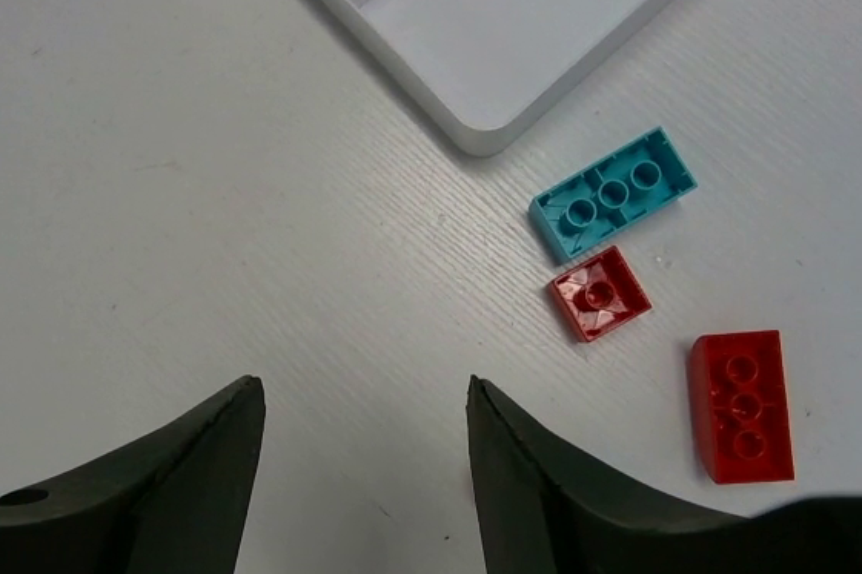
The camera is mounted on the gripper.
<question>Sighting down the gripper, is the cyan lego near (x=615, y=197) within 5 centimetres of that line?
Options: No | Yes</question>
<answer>No</answer>
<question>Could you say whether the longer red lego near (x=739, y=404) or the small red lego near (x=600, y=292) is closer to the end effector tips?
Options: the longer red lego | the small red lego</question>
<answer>the small red lego</answer>
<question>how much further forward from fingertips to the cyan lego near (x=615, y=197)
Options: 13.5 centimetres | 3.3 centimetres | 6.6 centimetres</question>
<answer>13.5 centimetres</answer>
